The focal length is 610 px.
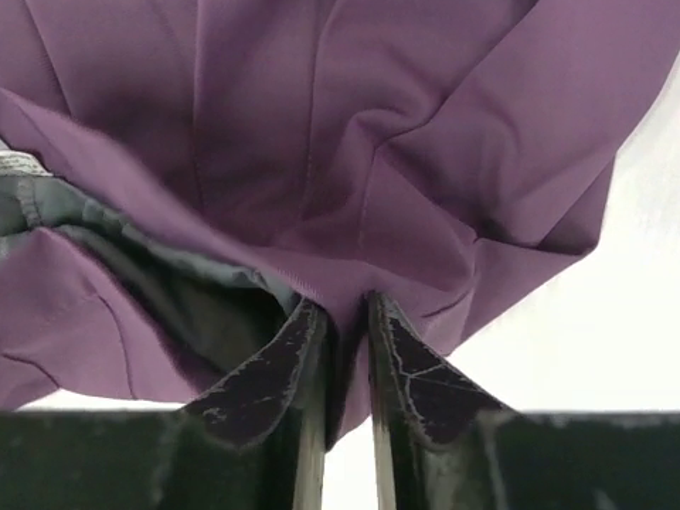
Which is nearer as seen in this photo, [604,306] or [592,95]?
[592,95]

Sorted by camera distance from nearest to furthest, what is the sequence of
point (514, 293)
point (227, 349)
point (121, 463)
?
point (121, 463) < point (227, 349) < point (514, 293)

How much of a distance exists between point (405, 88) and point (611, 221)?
98mm

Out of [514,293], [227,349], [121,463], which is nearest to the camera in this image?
[121,463]

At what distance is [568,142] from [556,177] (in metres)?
0.013

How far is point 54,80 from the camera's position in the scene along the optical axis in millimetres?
242

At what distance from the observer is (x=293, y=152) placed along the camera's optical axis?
23.4 centimetres

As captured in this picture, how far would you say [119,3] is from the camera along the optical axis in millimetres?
226

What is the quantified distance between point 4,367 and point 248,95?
139 millimetres

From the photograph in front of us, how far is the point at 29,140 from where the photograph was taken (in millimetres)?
218

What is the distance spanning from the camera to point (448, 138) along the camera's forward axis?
0.216m

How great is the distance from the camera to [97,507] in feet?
0.106

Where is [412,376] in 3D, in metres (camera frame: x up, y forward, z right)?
(-0.018, 0.092, 0.011)

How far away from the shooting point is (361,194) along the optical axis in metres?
0.224

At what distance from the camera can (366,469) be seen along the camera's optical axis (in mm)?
285

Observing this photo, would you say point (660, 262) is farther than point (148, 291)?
Yes

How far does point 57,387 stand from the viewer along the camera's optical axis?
25.2 centimetres

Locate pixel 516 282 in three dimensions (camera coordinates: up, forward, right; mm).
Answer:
(-10, 229, 66)

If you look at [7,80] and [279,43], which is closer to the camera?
[279,43]

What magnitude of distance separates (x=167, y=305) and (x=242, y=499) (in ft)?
0.544

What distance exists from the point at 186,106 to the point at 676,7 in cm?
17.8

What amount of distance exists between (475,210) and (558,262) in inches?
1.52

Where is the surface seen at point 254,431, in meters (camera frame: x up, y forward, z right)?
(-0.020, 0.070, -0.010)
